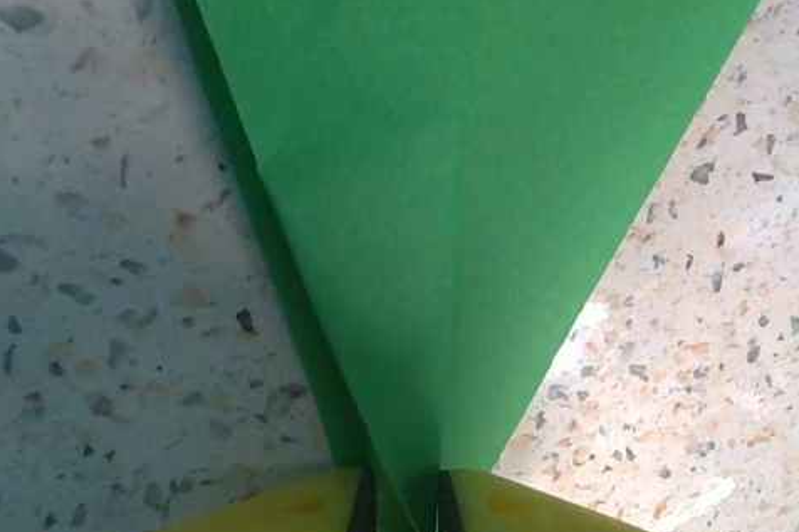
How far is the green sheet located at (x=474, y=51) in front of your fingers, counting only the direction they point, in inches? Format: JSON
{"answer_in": 0.8}
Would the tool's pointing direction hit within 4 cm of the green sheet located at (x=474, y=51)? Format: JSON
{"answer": false}
